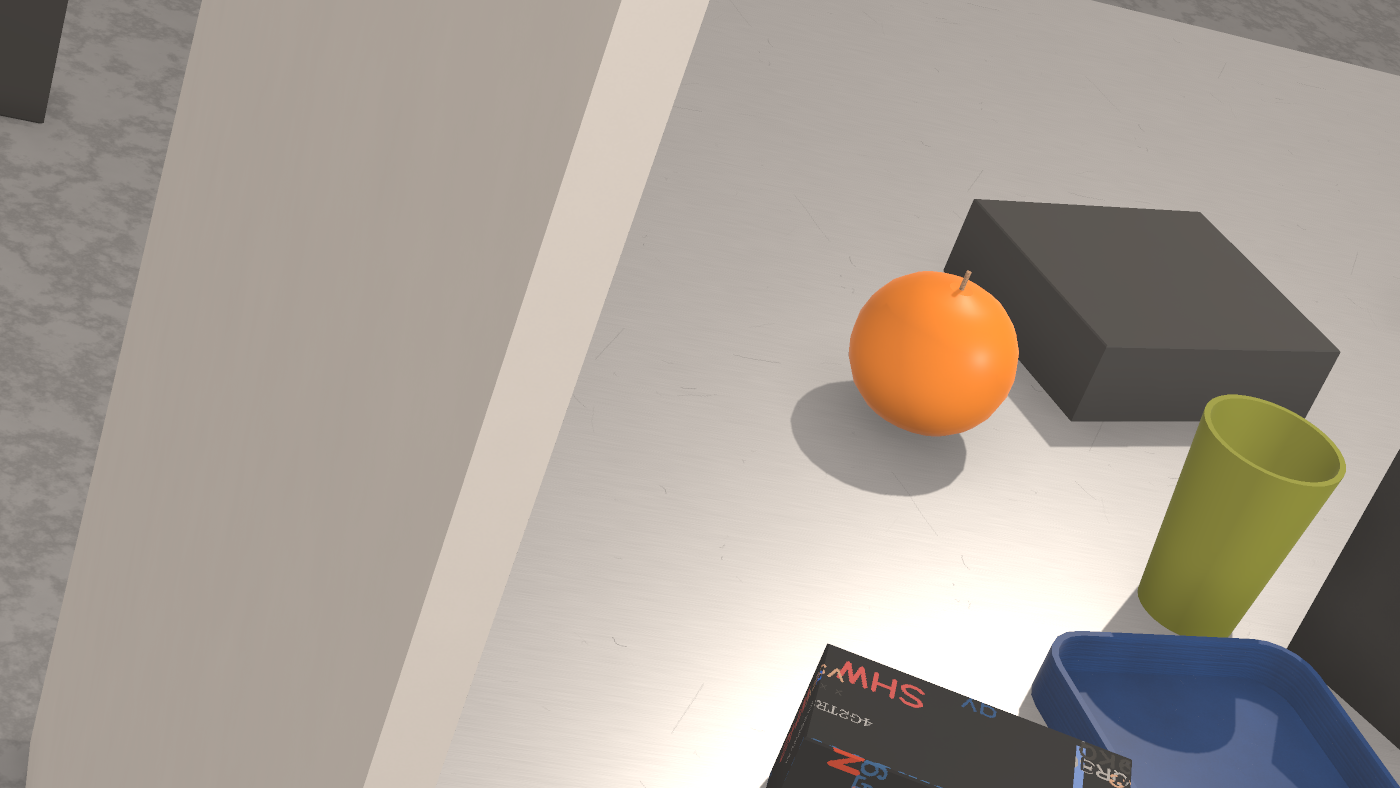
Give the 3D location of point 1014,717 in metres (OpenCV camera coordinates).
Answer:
(0.120, 0.123, 0.950)

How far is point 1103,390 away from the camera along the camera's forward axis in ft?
4.265

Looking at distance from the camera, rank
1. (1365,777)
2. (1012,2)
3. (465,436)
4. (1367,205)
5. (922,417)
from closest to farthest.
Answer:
1. (465,436)
2. (1365,777)
3. (922,417)
4. (1367,205)
5. (1012,2)

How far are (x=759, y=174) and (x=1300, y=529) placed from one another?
0.426 meters

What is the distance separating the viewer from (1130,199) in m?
1.569

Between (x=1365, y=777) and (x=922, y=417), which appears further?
(x=922, y=417)

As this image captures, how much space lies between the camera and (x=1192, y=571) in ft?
3.768

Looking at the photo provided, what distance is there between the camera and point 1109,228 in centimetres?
140.1

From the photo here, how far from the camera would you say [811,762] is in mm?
904

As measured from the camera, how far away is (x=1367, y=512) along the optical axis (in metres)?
1.143

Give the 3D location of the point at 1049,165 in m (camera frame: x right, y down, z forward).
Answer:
(0.221, -0.144, 1.573)

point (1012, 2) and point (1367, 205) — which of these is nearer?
point (1367, 205)

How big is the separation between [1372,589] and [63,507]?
1548 mm

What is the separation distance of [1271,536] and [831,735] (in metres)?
0.313

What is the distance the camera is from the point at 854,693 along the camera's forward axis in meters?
0.930

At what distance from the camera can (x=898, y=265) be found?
1.392 m

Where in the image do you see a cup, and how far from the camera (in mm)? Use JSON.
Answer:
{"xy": [1236, 513], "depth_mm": 1123}

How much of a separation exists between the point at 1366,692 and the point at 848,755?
0.362 m
